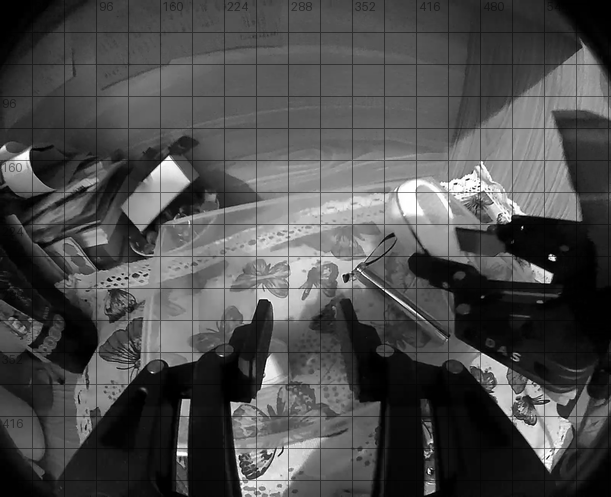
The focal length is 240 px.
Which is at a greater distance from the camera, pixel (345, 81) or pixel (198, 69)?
pixel (345, 81)
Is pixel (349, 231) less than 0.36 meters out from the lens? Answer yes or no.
yes
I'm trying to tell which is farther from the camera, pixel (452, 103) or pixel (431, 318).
pixel (452, 103)
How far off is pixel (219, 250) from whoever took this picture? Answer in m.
0.221 meters
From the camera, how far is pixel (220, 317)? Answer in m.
0.186 meters
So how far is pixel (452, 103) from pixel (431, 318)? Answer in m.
0.360 meters
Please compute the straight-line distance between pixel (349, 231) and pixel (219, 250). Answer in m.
0.140 meters
